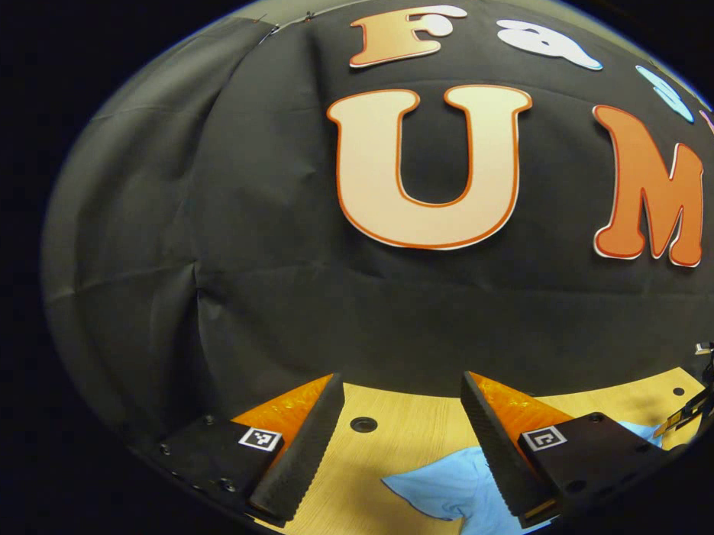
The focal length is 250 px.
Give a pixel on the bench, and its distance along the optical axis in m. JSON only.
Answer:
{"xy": [374, 452], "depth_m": 0.307}

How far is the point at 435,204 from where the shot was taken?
13.64 inches

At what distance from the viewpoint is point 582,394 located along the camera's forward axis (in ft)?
0.98

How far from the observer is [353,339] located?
1.588ft

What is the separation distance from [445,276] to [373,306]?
0.15 metres

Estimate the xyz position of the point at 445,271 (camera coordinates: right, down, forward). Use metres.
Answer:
(0.140, 0.007, 0.369)

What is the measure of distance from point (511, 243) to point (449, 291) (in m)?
0.14

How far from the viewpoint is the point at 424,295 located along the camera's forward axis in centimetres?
39.7

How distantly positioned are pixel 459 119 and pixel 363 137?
16.5 centimetres

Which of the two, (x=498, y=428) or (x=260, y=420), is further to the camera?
(x=260, y=420)

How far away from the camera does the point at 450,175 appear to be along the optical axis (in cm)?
32.6

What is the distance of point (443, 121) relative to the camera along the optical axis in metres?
0.30

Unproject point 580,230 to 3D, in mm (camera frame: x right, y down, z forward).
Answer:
(326, -68, 245)

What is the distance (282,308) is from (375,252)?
236 mm

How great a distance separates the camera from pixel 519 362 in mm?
340

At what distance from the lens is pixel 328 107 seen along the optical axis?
40.4 centimetres

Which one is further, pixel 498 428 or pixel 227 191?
pixel 227 191

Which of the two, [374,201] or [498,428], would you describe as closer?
[498,428]
